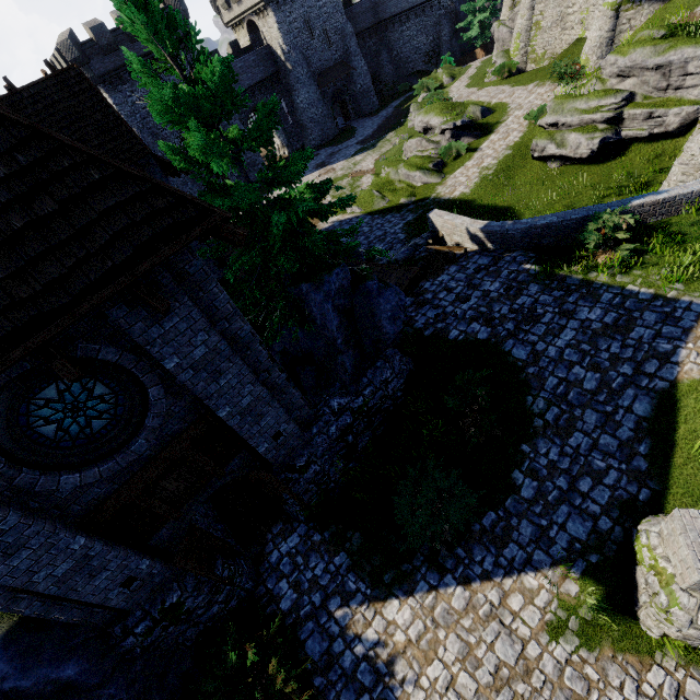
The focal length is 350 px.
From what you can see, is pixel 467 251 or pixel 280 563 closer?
pixel 280 563

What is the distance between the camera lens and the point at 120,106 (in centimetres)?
3231

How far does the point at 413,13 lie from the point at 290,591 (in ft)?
203

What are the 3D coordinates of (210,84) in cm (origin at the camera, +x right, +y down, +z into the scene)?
(-282, -537, 709)

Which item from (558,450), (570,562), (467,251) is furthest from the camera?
(467,251)

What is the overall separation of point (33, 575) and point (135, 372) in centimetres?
354

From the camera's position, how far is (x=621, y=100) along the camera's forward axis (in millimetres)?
15258

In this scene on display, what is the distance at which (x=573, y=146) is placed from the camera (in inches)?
646

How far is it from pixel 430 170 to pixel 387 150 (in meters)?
14.9

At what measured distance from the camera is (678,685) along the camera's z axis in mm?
6309

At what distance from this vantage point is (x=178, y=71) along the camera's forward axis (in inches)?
291

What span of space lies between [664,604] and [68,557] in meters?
10.0

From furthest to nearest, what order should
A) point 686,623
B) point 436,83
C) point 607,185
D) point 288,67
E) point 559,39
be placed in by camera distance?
point 288,67, point 436,83, point 559,39, point 607,185, point 686,623

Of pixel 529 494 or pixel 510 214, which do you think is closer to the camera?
pixel 529 494

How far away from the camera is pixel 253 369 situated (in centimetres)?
706

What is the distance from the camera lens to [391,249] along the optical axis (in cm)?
1794

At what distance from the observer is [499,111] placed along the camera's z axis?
23.2m

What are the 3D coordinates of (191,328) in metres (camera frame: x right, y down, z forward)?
(-2.60, -0.35, 5.75)

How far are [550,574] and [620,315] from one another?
624 cm

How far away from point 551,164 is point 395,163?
33.1 feet

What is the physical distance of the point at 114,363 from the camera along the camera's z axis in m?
5.62

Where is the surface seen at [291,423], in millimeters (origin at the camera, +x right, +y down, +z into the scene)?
(-1347, 1699, 8055)

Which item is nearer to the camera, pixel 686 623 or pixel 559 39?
pixel 686 623
